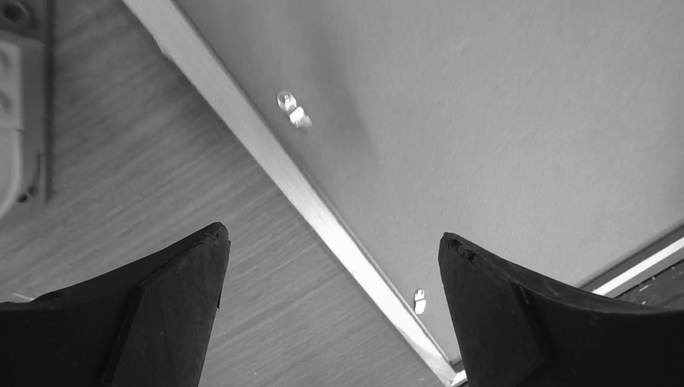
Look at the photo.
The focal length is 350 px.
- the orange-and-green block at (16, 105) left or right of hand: left
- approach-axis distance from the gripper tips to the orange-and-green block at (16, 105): 23 mm
